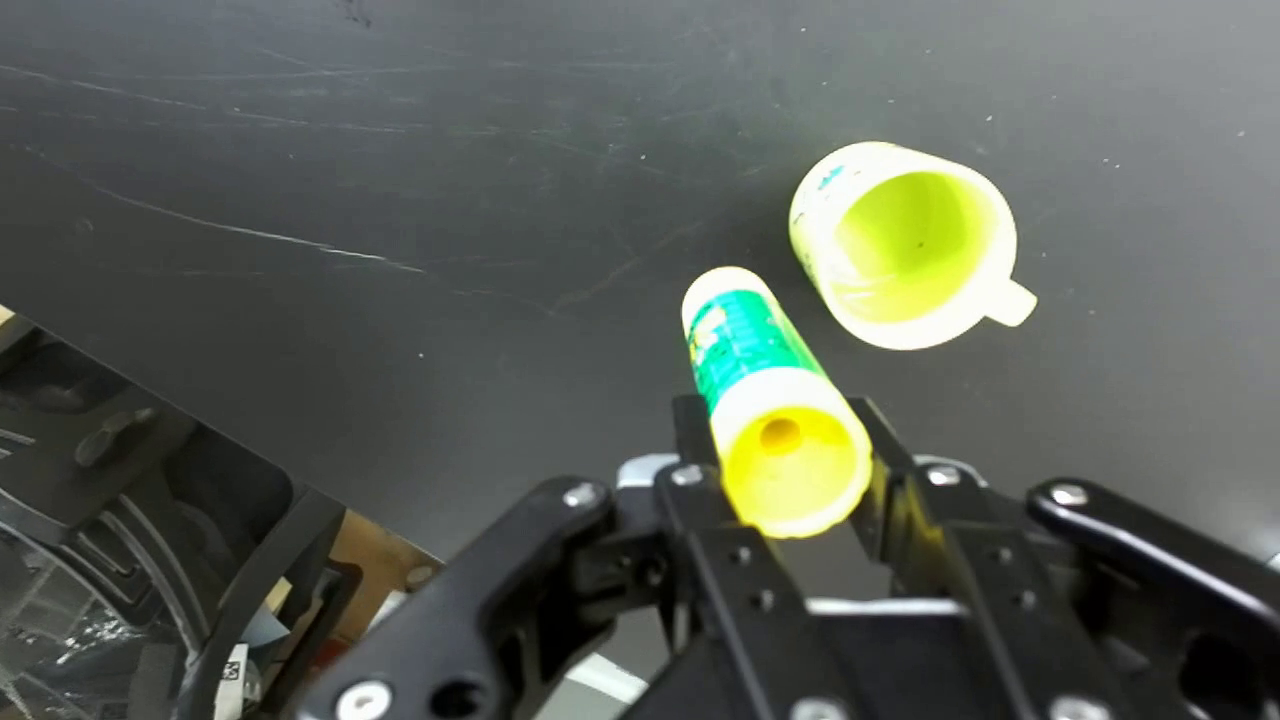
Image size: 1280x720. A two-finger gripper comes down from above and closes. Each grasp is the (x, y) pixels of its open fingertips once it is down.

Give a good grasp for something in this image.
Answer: [[810, 301], [923, 139]]

